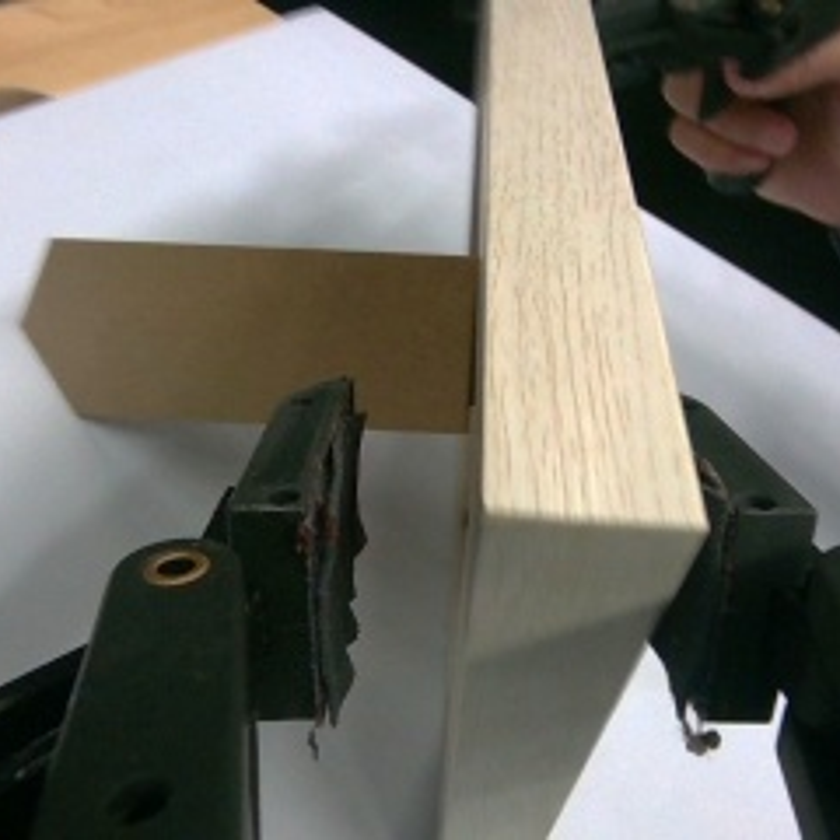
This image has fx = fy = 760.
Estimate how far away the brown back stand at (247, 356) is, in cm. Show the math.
True size ≈ 5.6 cm
Opposite edges: (244, 423), (252, 248)
Apparent size = √((252 - 244)² + (423 - 248)²) = 175 px
Depth = focal length · true size / apparent size = 760 · 5.6 / 175 = 24.3 cm
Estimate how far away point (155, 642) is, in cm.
6.2
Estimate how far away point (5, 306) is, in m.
0.287
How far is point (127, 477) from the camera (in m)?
0.262
